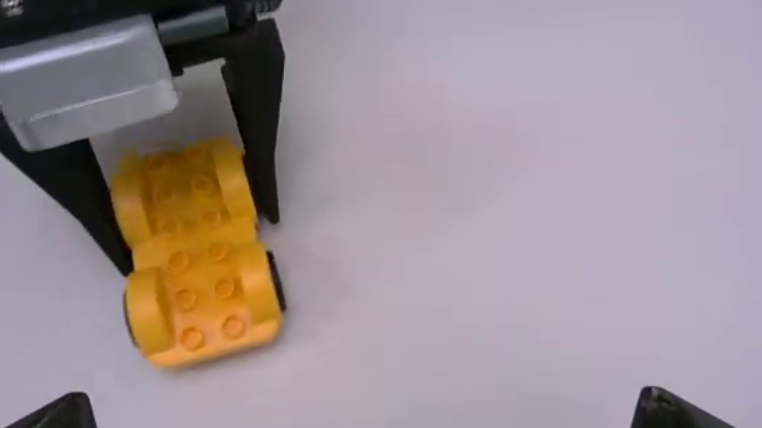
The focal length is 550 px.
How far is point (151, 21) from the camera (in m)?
0.156
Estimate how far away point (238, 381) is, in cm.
22.6
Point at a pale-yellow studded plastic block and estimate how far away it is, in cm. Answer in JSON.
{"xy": [200, 297], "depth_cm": 21.6}
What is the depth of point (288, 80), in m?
0.292
